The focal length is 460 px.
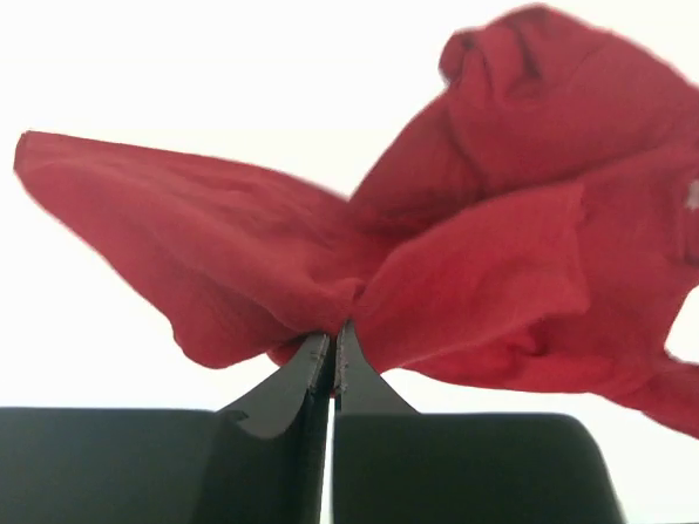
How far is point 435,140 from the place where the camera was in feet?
1.238

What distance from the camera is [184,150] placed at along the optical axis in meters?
0.346

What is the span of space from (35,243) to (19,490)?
1.199ft

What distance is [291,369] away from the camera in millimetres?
99

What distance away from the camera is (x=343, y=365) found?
0.334 feet

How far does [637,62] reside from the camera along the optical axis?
15.48 inches

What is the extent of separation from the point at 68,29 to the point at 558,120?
377 mm

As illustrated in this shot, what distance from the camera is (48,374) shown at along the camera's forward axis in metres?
0.351

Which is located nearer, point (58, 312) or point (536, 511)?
point (536, 511)

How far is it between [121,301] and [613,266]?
1.373 ft

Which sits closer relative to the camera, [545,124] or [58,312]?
[58,312]

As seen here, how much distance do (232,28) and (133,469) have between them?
367mm

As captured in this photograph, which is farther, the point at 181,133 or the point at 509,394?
the point at 509,394

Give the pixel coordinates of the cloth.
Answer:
(494, 258)

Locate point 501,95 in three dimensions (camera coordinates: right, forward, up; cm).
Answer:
(12.5, 37.8, 13.6)

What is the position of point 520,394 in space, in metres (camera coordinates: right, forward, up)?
(0.178, 0.473, -0.138)

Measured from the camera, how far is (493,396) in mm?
465

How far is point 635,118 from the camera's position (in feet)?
1.304
